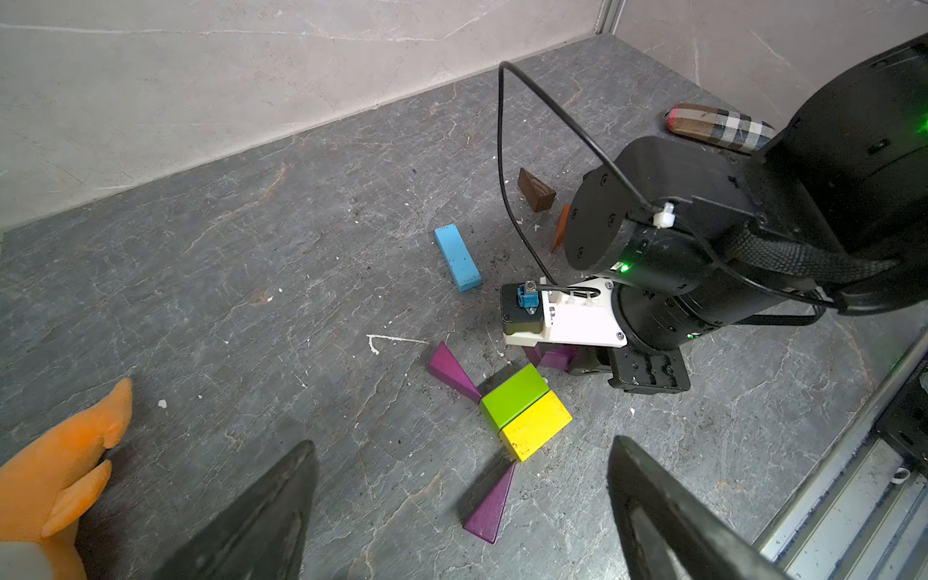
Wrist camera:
1. How far ahead of the fingertips is the green brick at pixel x=523, y=389, measured along the gripper's pointing direction, in centimetres? Digits only.
16.2
2. How far ahead of the fingertips is the yellow brick at pixel x=546, y=417, measured along the gripper's pointing direction, in centimetres? Digits only.
14.3
3. Compute the lateral displacement of the yellow brick at pixel x=546, y=417 from the center of the fingertips. (in centimetres) Digits only. Count right as positive.
7.5
